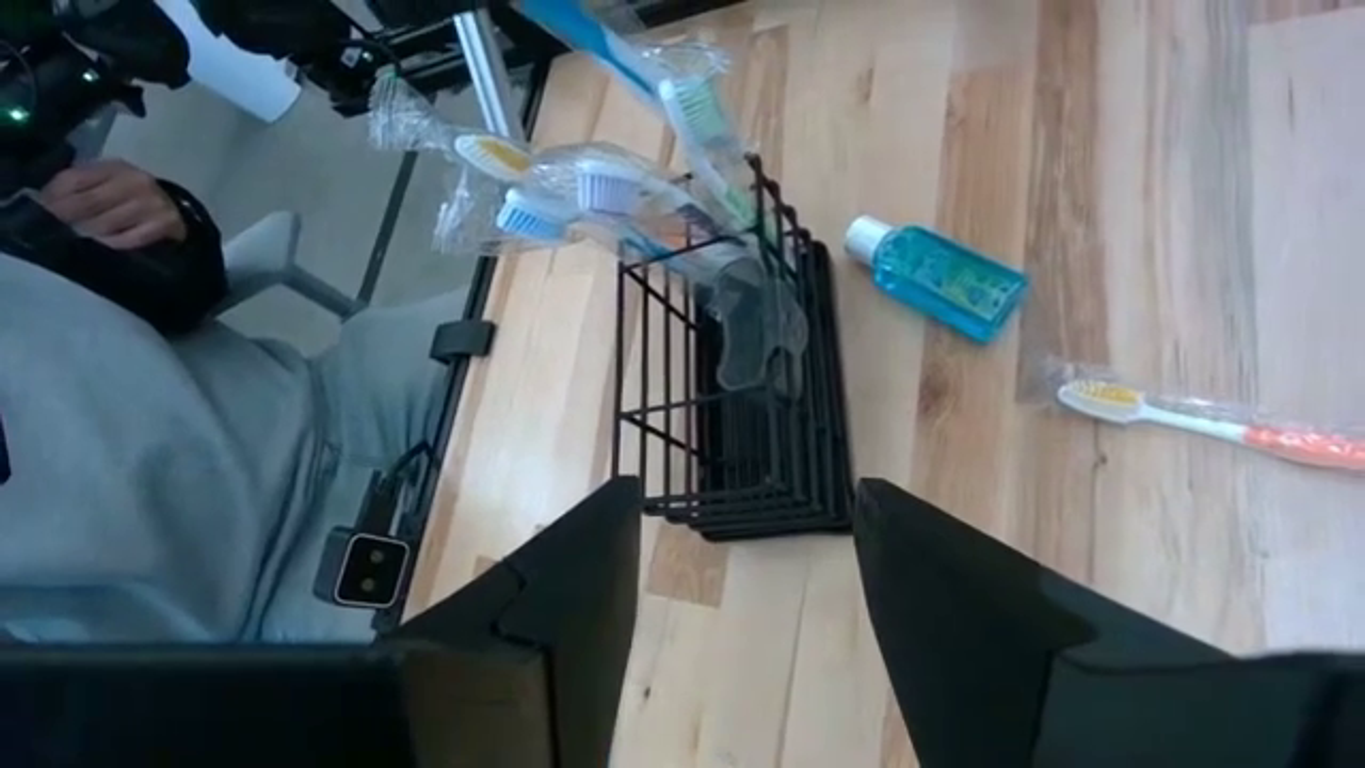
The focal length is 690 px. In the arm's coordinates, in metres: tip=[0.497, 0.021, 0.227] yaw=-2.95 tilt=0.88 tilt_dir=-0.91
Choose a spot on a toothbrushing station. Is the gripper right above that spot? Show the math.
Toothbrushing station: pixel (726, 374)
Spot straight below the gripper: (963, 616)
Error right in the image ≈ -0.071 m
Error up in the image ≈ 0.095 m
Image right, in the arm's axes = (cos(yaw), sin(yaw)) = (cos(-2.95), sin(-2.95)) = (-0.982, -0.190)
Image up, in the arm's axes = (-sin(yaw), cos(yaw)) = (0.190, -0.982)
Move = error right × image right + error up × image up = -0.071 × (-0.982, -0.190) + 0.095 × (0.190, -0.982) = (0.088, -0.080) m
New position = tip + move = (0.497, 0.021) + (0.088, -0.080) = (0.585, -0.059) m
Length of the move = √(0.088² + (-0.080)²) = 0.119 m
Lined up (within 0.02 m)? 0.119 ≥ 0.02, so no
